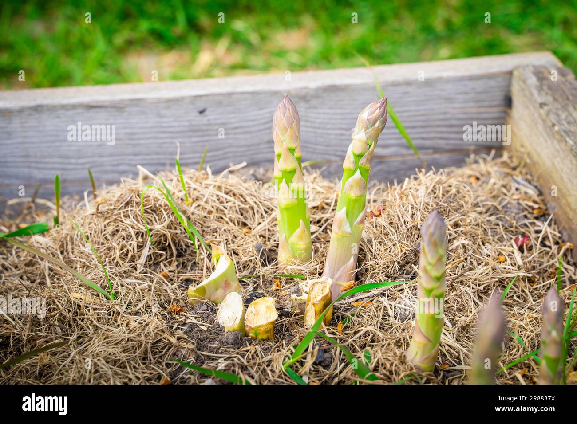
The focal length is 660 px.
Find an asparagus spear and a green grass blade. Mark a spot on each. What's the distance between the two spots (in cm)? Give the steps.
Asparagus spear: at (353, 198), depth ≈ 44.3 cm
Green grass blade: at (318, 322), depth ≈ 41.1 cm
Offset across the image ≈ 8.2 cm
Depth offset = 44.3 − 41.1 = 3.2 cm
Total distance = √(offset across the image² + depth offset²) = √(8.2² + 3.2²) = 8.8 cm
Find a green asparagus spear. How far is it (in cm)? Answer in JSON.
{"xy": [290, 186], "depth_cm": 45.8}
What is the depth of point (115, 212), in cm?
53.5
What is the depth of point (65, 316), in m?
0.469
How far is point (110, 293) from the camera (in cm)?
47.7
